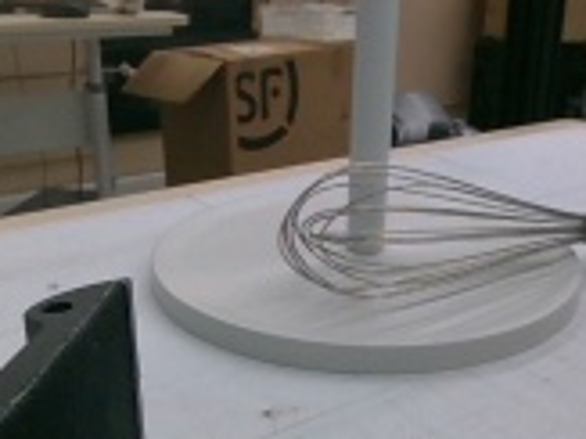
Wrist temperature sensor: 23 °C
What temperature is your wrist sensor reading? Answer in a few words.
23 °C
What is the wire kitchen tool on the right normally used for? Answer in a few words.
Beating or mixing ingredients
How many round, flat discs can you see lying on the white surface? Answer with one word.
One
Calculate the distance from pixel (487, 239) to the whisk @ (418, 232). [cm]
3.6 centimetres
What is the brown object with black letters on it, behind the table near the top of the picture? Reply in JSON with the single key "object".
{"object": "cardboard box"}
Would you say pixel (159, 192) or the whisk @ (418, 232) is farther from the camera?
Pixel (159, 192)
